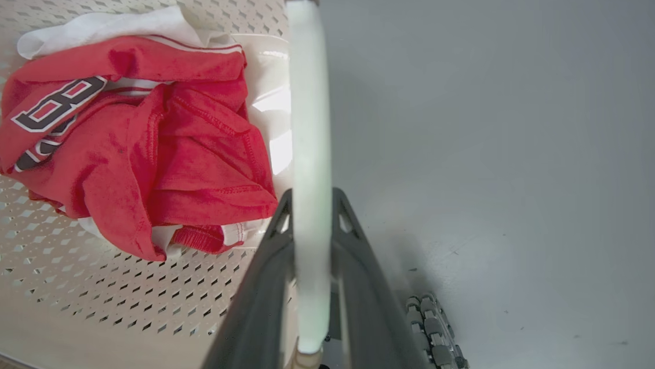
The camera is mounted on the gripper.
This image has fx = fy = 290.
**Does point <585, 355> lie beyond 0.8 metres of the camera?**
no

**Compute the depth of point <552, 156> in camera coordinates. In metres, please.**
0.418 metres

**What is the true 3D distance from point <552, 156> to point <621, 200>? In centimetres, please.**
11.6 centimetres

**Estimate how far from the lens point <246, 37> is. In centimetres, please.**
24.3 centimetres

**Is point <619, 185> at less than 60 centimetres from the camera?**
yes

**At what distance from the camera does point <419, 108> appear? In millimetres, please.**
433 millimetres

